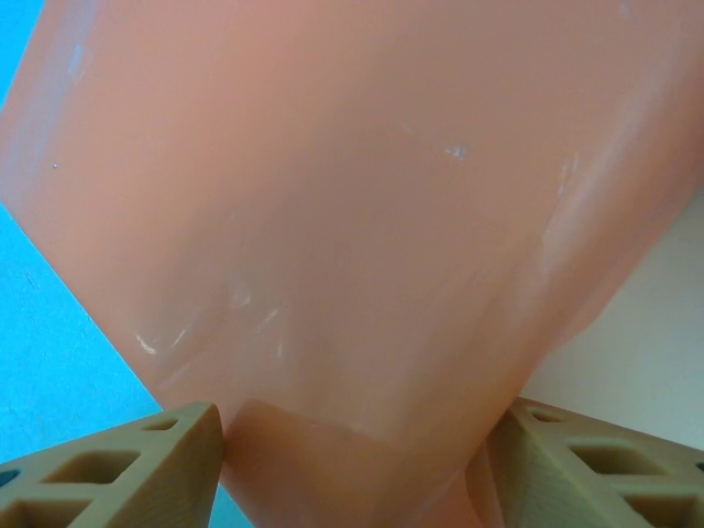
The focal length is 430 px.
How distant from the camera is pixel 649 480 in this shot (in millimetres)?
59

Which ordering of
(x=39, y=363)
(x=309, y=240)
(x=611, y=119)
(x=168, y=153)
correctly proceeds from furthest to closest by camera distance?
1. (x=39, y=363)
2. (x=168, y=153)
3. (x=309, y=240)
4. (x=611, y=119)

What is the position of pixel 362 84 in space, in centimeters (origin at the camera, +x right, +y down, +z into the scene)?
(0.3, -3.9, 9.4)

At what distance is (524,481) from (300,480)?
4.2 cm

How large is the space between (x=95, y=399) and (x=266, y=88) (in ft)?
0.66

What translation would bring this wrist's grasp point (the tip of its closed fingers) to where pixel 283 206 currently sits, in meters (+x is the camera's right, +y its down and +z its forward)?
(-0.015, -0.047, 0.003)

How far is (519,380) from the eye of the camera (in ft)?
0.25

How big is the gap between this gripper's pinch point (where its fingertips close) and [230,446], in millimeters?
28

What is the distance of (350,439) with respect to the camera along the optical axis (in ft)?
0.27

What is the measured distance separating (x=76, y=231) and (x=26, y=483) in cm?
8.8

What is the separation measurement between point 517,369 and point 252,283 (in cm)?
5.7

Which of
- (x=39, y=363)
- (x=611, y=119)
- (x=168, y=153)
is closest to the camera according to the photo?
(x=611, y=119)

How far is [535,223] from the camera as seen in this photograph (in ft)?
0.24

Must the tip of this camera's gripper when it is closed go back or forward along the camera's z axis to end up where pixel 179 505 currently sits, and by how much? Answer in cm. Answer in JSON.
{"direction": "back", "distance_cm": 2.0}

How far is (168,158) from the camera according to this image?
4.50 inches

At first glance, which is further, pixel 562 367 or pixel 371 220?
pixel 562 367

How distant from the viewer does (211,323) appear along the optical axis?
10.1 centimetres

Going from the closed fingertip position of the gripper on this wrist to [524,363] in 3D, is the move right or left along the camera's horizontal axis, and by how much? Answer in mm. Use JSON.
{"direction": "right", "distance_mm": 30}

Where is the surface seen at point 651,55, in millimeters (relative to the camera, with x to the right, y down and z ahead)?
(48, -33, 67)

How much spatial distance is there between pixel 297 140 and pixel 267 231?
2.2cm

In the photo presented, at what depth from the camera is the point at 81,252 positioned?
0.13 metres

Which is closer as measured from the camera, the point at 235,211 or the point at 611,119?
the point at 611,119

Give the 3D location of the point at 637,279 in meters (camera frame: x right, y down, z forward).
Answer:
(0.084, 0.005, 0.122)

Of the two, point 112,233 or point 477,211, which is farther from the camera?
point 112,233

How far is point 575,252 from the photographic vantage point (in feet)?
0.23

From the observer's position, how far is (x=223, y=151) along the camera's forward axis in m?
0.10

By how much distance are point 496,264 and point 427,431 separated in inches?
1.27
